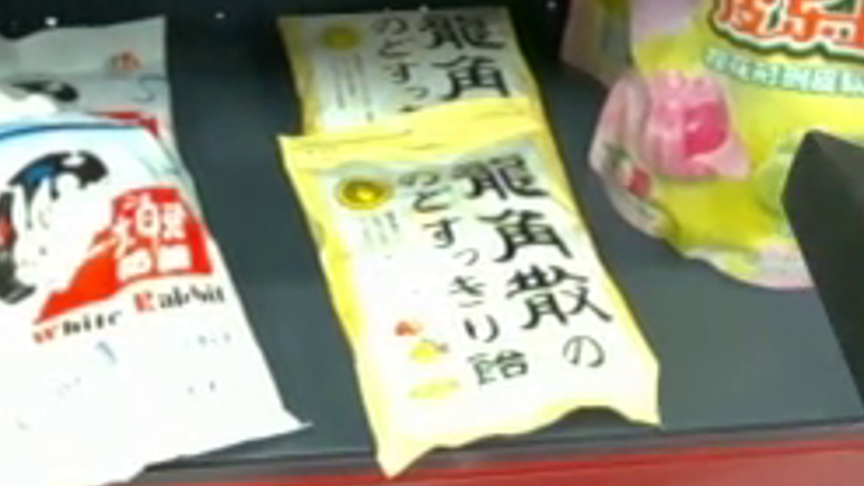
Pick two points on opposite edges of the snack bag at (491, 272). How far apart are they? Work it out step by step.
Real span ~ 11.9 cm
Edge pixels: (342, 320), (589, 242)
Span in the image = sqrt((589 - 342)**2 + (320 - 242)**2) = 259 px
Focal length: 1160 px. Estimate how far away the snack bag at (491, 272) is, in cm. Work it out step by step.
Depth = focal length * real span / span in the image = 1160 * 11.9 / 259 = 53.3 cm
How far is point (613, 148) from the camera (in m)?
0.56
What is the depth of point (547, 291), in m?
0.50
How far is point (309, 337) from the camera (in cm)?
50.2
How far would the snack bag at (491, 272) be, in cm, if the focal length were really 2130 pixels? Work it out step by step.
Depth = focal length * real span / span in the image = 2130 * 11.9 / 259 = 97.9 cm
